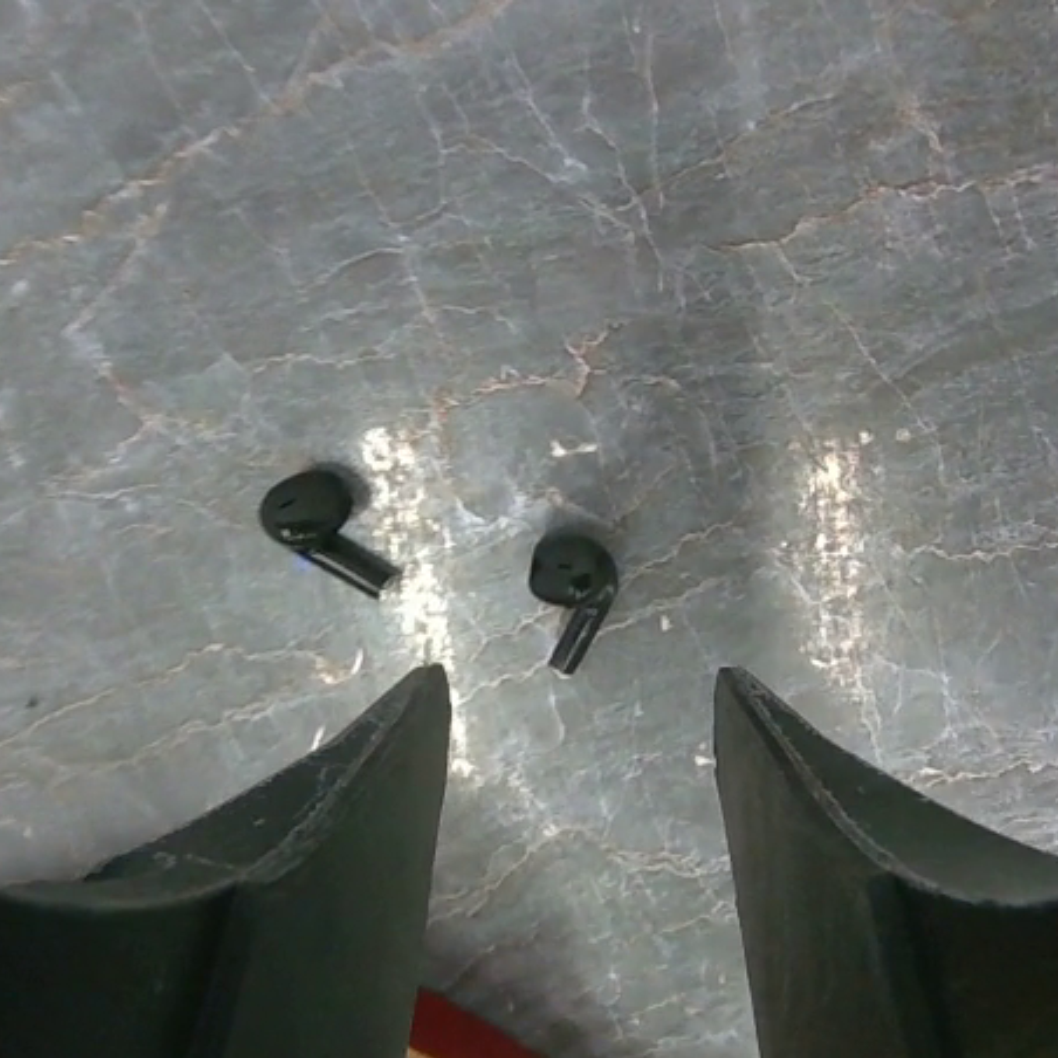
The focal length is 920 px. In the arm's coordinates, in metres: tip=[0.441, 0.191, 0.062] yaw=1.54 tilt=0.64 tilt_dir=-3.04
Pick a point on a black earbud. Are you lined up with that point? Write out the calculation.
Black earbud: pixel (303, 513)
Where the gripper would land if lowered straight down: (602, 616)
Gap right in the image ≈ -0.060 m
Gap up in the image ≈ 0.022 m
Image right, in the arm's axes = (cos(yaw), sin(yaw)) = (cos(1.54), sin(1.54)) = (0.031, 1.000)
Image up, in the arm's axes = (-sin(yaw), cos(yaw)) = (-1.000, 0.031)
Move = gap right × image right + gap up × image up = -0.060 × (0.031, 1.000) + 0.022 × (-1.000, 0.031) = (-0.024, -0.059) m
Goal = tip + move = (0.441, 0.191) + (-0.024, -0.059) = (0.417, 0.132) m
Distance to move = √((-0.024)² + (-0.059)²) = 0.064 m
Lined up (within 0.02 m)? 0.064 ≥ 0.02, so no
